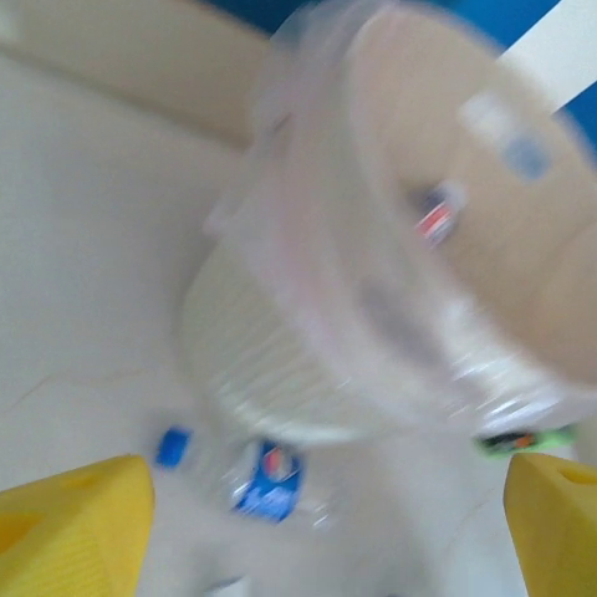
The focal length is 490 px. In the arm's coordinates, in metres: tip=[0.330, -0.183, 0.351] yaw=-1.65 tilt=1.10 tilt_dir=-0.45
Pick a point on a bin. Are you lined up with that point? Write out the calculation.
Bin: pixel (295, 360)
Going straight down, the gripper lands at: (49, 556)
Gap right in the image ≈ 0.085 m
Gap up in the image ≈ 0.102 m
Image right, in the arm's axes = (cos(yaw), sin(yaw)) = (cos(-1.65), sin(-1.65)) = (-0.079, -0.997)
Image up, in the arm's axes = (-sin(yaw), cos(yaw)) = (0.997, -0.079)
Move = gap right × image right + gap up × image up = 0.085 × (-0.079, -0.997) + 0.102 × (0.997, -0.079) = (0.095, -0.093) m
Goal = tip + move = (0.330, -0.183) + (0.095, -0.093) = (0.425, -0.276) m
Distance to move = √(0.095² + (-0.093)²) = 0.133 m
Lined up (within 0.02 m)? 0.133 ≥ 0.02, so no
